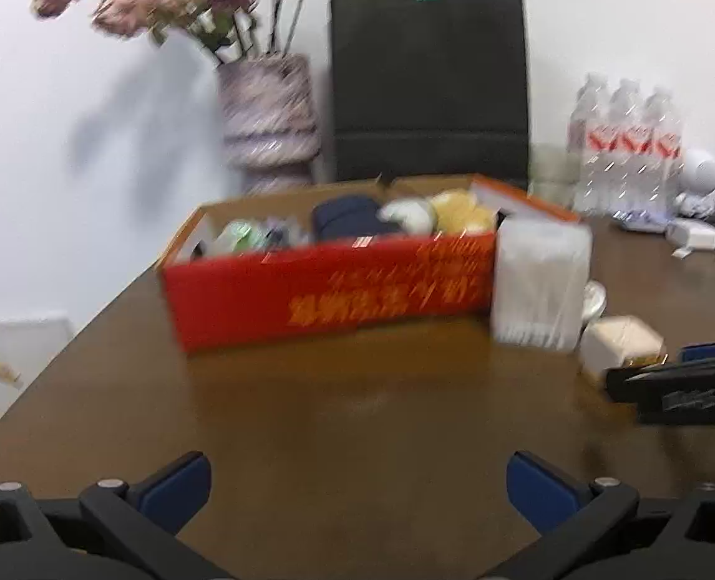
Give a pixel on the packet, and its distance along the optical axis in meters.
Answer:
[620,341], 0.244 meters

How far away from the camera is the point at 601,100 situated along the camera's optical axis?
1.937 feet

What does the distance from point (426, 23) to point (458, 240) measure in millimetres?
357

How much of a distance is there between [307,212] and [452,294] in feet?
0.779

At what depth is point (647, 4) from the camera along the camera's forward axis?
53.8cm

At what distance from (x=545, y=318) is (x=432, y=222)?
212 mm

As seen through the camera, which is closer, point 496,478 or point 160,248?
point 496,478

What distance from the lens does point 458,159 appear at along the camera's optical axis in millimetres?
567

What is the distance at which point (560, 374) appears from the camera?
27.3cm

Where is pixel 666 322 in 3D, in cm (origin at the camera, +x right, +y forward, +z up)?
(25.7, 32.6, -2.0)

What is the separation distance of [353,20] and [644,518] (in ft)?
1.927

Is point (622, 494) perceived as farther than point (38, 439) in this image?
No

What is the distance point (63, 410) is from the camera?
0.267 m

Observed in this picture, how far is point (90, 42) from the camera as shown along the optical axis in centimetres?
60.8

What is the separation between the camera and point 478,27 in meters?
0.502

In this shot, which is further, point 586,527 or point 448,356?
point 448,356

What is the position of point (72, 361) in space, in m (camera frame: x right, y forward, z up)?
(-0.236, 0.331, -0.053)

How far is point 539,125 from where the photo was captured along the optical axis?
25.32 inches
